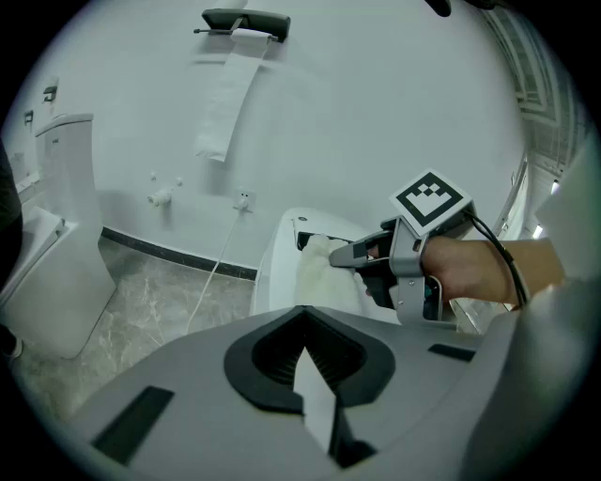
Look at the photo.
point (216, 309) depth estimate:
22in
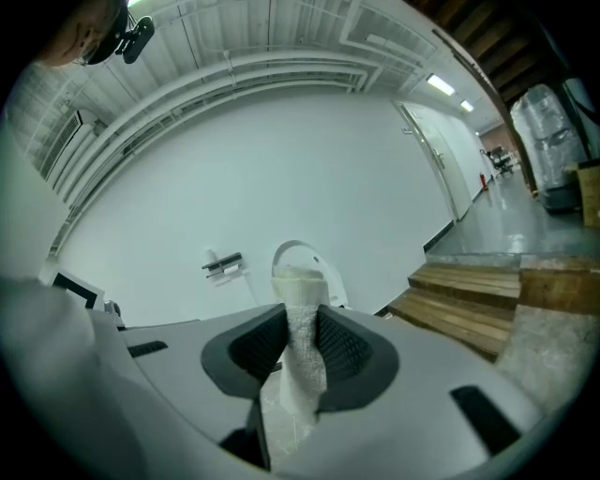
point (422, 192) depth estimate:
53in
